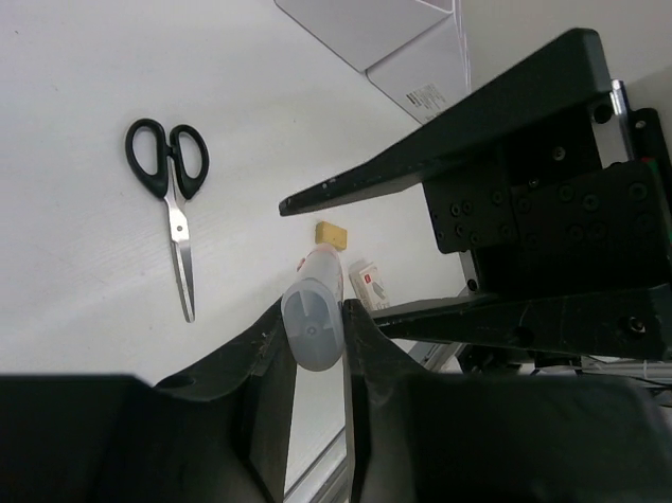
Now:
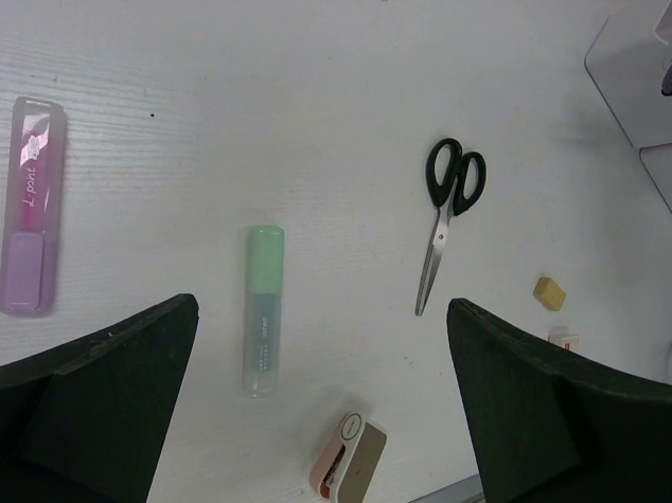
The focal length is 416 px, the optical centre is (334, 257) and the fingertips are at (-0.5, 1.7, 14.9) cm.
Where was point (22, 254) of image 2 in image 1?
out of view
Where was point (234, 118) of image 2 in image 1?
out of view
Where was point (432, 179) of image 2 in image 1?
[140, 171]
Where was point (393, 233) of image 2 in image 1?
[115, 247]
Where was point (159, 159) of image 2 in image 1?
out of view
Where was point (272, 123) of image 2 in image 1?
out of view
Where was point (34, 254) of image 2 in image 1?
out of view
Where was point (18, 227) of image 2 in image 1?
out of view
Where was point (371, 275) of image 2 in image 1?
[107, 305]
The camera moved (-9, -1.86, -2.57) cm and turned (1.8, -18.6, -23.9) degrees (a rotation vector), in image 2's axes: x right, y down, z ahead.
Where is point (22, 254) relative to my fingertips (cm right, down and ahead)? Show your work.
In image 1: out of view, so can't triangulate
Depth ≈ 21.6 cm
Right of the camera ≈ -16.5 cm
Down from the camera ≈ -0.1 cm
Offset = (right, down, depth) - fingertips = (-16.5, -0.1, 21.6) - (-0.5, 1.7, 14.9) = (-16.0, -1.8, 6.7) cm
Between the fingers? no
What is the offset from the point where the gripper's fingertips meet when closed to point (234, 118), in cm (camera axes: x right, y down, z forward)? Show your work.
In image 1: out of view, so can't triangulate
Depth ≈ 28.2 cm
Right of the camera = (x - centre x) * depth / focal length = (234 - 334) * 28.2 / 416 = -6.8 cm
Down from the camera = (y - centre y) * depth / focal length = (118 - 257) * 28.2 / 416 = -9.4 cm
Offset = (right, down, depth) - fingertips = (-6.8, -9.4, 28.2) - (-0.5, 1.7, 14.9) = (-6.3, -11.1, 13.3) cm
Between the fingers? no
